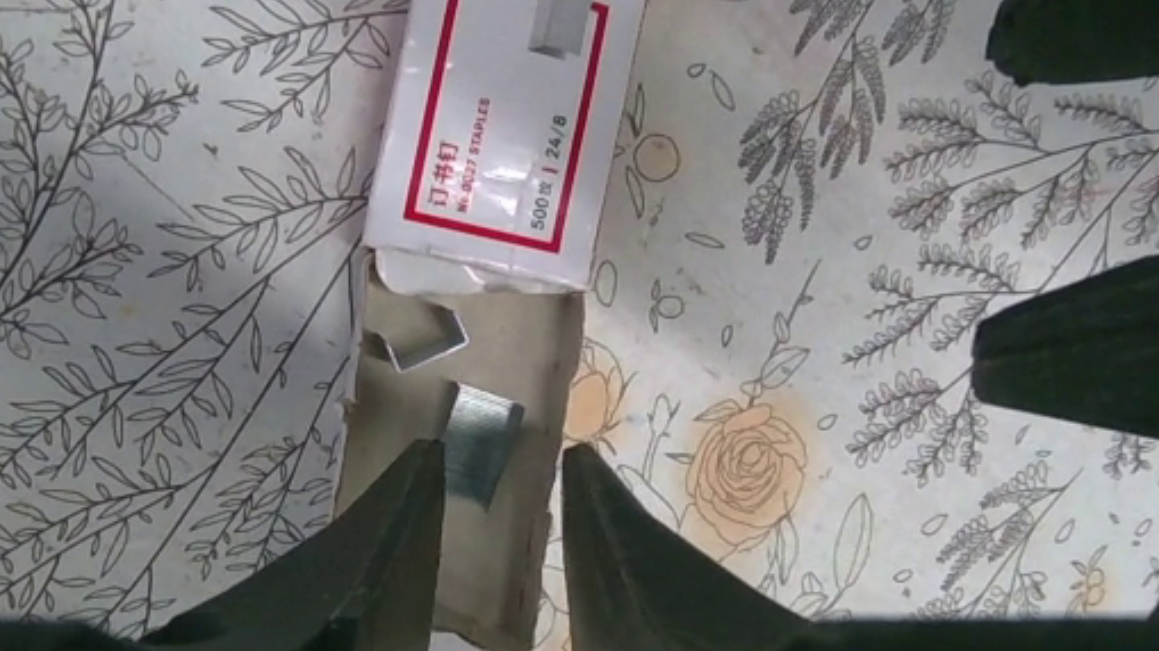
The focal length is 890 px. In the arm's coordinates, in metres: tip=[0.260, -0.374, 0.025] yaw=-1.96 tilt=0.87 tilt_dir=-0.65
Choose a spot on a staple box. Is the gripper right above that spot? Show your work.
Staple box: pixel (513, 64)
Going straight down, the gripper lands at: (479, 448)
Error right in the picture ≈ 0.002 m
Error up in the picture ≈ 0.064 m
Picture right, in the arm's axes = (cos(yaw), sin(yaw)) = (cos(-1.96), sin(-1.96)) = (-0.379, -0.925)
Picture up, in the arm's axes = (-sin(yaw), cos(yaw)) = (0.925, -0.379)
Move = error right × picture right + error up × picture up = 0.002 × (-0.379, -0.925) + 0.064 × (0.925, -0.379) = (0.058, -0.026) m
Target = tip + move = (0.260, -0.374) + (0.058, -0.026) = (0.318, -0.400) m
Length of the move = √(0.058² + (-0.026)²) = 0.064 m
Lined up (within 0.02 m)? 0.064 ≥ 0.02, so no
